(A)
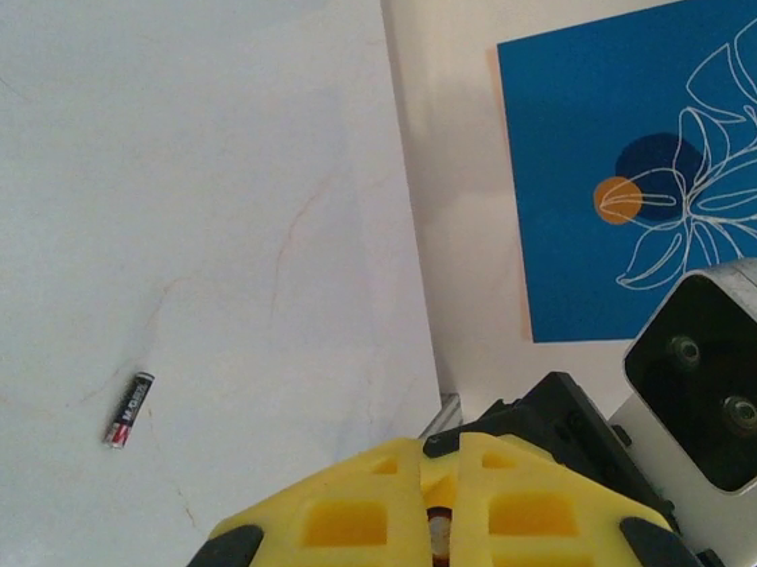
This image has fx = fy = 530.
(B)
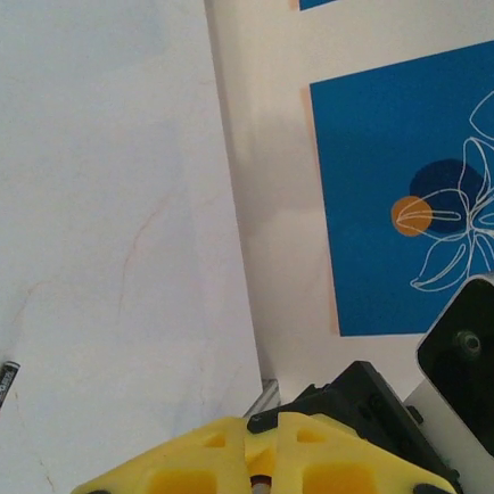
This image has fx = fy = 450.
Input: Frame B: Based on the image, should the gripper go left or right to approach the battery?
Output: Left.
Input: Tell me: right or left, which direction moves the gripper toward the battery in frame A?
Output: Left.
